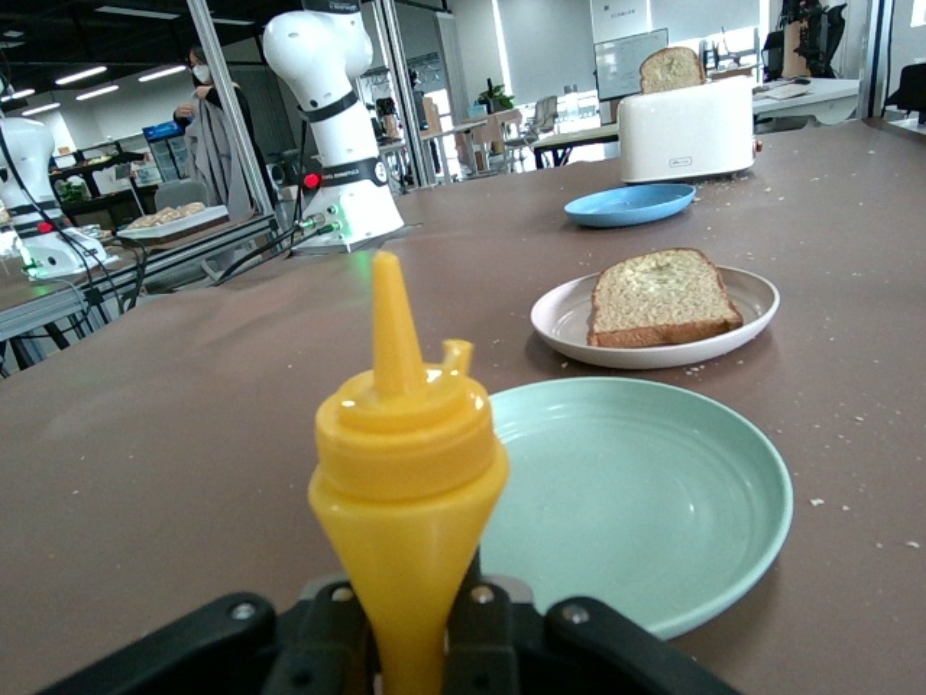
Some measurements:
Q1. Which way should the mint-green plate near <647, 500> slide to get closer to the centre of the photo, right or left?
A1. Left

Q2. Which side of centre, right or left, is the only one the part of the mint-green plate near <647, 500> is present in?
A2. Right

